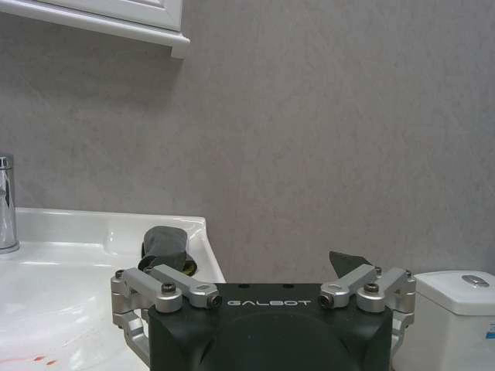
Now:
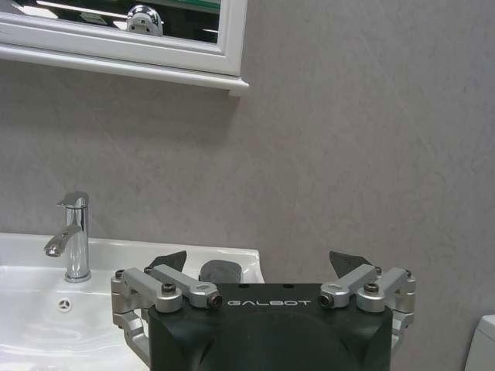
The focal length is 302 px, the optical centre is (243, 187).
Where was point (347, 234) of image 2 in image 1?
[292, 201]
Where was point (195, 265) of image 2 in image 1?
[138, 231]
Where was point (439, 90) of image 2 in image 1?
[374, 63]
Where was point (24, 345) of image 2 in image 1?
out of view
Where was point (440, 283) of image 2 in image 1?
[378, 247]
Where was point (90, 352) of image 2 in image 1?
[16, 325]
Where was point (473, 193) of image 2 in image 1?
[405, 162]
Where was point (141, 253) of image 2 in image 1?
[79, 223]
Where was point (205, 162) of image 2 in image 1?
[147, 126]
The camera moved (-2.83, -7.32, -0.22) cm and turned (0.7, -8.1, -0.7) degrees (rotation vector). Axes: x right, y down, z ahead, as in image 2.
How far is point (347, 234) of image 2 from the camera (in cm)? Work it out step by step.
In image 1: (292, 201)
Lens distortion: small
With the camera's turn undone = (292, 201) rotated by (-0.7, 8.1, 0.7) degrees = (337, 206)
Parallax in y = 206 − 234 = -28 px
Pixels from centre = 206 − 187 = 19 px
Depth = (focal length × move down − pixels from centre × move ahead) ÷ parallax = (302 × (-7.32) − 19 × (-0.22)) ÷ (-28) = (-2210.64 − (-4.18)) ÷ (-28) = -2206.46 ÷ (-28) = 78.8 cm
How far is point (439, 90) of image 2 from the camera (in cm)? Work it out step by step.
In image 1: (374, 63)
Lens distortion: small
With the camera's turn undone = (374, 63) rotated by (-0.7, 8.1, 0.7) degrees = (429, 60)
Parallax in y = 60 − 90 = -30 px
Pixels from centre = 60 − 187 = -127 px
Depth = (focal length × move down − pixels from centre × move ahead) ÷ parallax = (302 × (-7.32) − (-127) × (-0.22)) ÷ (-30) = (-2210.64 − 27.94) ÷ (-30) = -2238.58 ÷ (-30) = 74.6 cm
